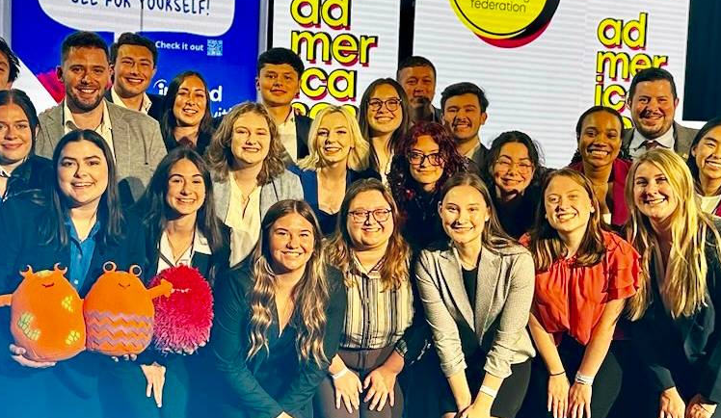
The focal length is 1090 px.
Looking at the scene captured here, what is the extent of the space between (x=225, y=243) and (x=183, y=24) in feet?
3.76

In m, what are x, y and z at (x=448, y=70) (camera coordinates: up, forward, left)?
(0.66, 5.29, -0.42)

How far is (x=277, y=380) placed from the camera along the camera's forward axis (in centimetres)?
347

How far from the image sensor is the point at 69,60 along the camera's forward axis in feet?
11.2

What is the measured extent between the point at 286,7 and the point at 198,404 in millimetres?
2335

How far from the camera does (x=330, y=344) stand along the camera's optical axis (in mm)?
3488

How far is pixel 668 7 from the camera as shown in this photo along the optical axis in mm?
6417

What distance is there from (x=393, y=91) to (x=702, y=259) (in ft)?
3.85

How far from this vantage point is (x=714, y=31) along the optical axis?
7.10 metres

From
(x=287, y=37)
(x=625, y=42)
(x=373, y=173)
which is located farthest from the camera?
(x=625, y=42)

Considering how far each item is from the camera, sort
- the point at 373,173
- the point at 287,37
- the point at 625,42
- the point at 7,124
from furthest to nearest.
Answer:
the point at 625,42
the point at 287,37
the point at 373,173
the point at 7,124

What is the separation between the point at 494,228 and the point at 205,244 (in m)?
0.95

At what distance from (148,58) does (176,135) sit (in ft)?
0.92

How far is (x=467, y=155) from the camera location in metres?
4.12

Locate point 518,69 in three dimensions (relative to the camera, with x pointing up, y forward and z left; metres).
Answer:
(0.67, 5.37, -0.76)

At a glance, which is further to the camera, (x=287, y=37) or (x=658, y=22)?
(x=658, y=22)

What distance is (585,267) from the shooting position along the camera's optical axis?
370cm

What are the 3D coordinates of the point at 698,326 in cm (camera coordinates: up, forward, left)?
(-39, 379, -112)

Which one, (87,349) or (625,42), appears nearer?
(87,349)

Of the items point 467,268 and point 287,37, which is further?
point 287,37

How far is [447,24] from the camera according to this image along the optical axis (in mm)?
5271

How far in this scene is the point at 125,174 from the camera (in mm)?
3486

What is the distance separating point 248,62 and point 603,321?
1.76 m
